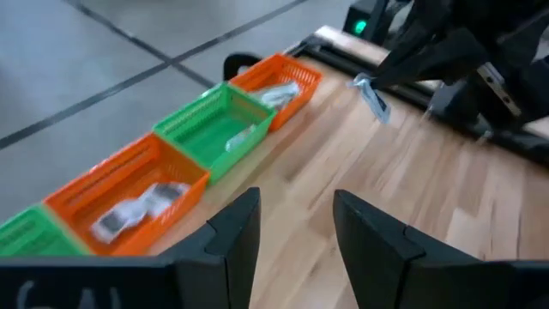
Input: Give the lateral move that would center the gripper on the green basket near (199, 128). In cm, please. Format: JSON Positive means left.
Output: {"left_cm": 13.7}
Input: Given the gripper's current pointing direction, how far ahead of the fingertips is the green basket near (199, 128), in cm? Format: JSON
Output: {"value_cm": 34.7}
